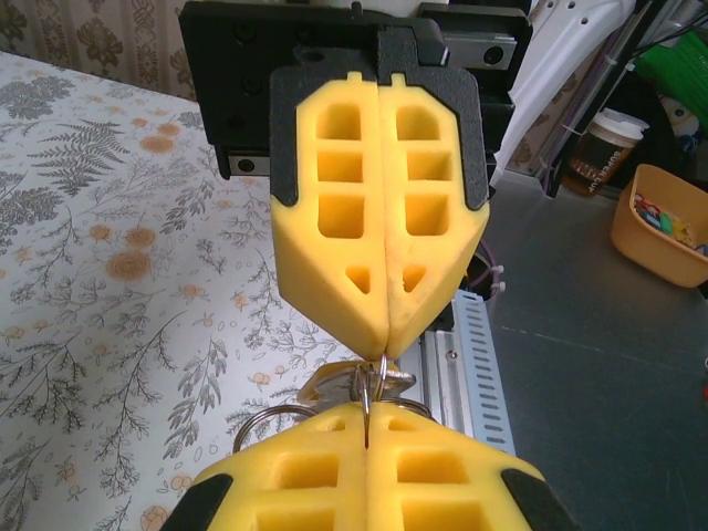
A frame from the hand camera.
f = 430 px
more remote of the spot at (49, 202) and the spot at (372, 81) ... The spot at (49, 202)
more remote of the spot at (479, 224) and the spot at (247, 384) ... The spot at (247, 384)
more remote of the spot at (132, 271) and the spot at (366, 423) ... The spot at (132, 271)
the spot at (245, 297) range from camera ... 432 mm
